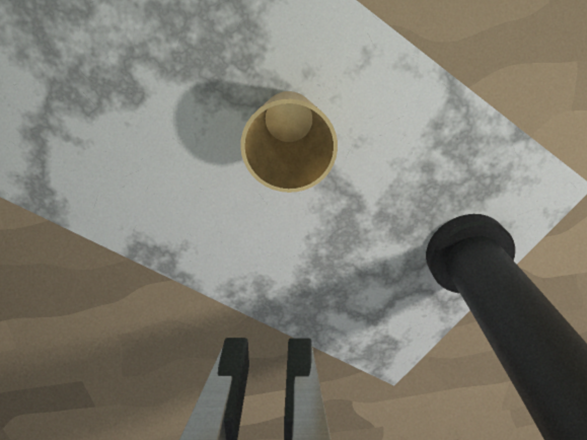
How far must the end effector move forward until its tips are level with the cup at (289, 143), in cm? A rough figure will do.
~28 centimetres
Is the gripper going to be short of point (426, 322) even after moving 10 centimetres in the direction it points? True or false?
True
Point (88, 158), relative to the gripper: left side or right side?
Left
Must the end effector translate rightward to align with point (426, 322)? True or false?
True
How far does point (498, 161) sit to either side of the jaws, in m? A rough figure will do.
Right: 0.20 metres
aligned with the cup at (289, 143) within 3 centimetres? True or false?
True
